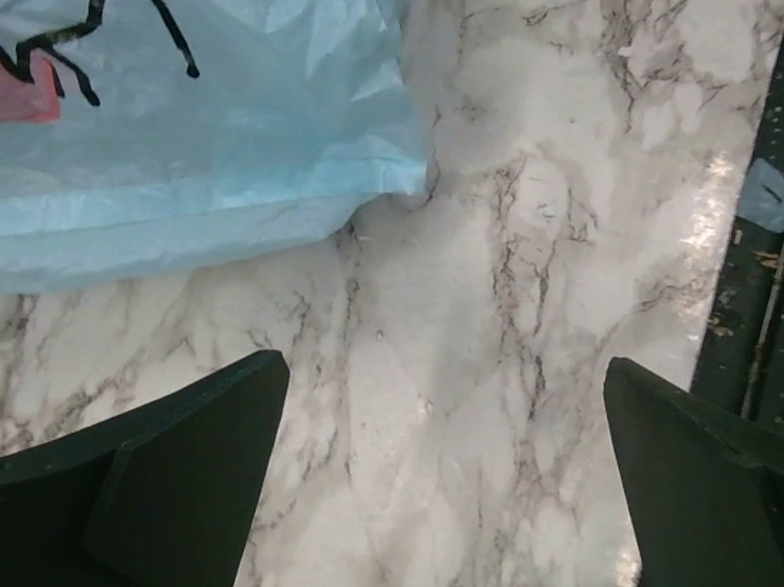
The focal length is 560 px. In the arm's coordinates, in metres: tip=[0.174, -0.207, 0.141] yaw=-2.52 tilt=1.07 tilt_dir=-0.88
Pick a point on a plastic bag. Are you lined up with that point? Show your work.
Plastic bag: pixel (204, 110)
Going straight down, the gripper lands at: (478, 390)
Offset right in the image ≈ -0.075 m
Offset up in the image ≈ 0.082 m
Image right, in the arm's axes = (cos(yaw), sin(yaw)) = (cos(-2.52), sin(-2.52)) = (-0.813, -0.582)
Image up, in the arm's axes = (-sin(yaw), cos(yaw)) = (0.582, -0.813)
Move = offset right * image right + offset up * image up = -0.075 * (-0.813, -0.582) + 0.082 * (0.582, -0.813) = (0.109, -0.023) m
Target = tip + move = (0.174, -0.207) + (0.109, -0.023) = (0.283, -0.230) m
Distance to move = sqrt(0.109^2 + (-0.023)^2) = 0.111 m
Lined up (within 0.02 m)? 0.111 >= 0.02, so no
